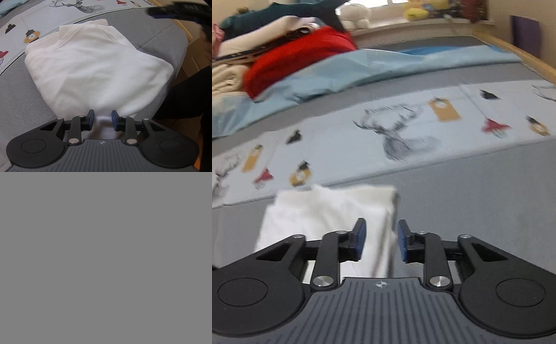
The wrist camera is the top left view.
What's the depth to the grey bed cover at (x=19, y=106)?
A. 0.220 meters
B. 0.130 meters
B
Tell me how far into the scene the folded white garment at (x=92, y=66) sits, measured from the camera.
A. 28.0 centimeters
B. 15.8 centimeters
B
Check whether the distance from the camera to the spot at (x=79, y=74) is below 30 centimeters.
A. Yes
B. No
A
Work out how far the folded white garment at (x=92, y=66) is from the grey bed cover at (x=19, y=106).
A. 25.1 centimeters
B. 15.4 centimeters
B
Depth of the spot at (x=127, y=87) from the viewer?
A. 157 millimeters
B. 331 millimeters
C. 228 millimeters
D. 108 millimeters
A
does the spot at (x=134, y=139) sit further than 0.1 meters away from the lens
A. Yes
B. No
B
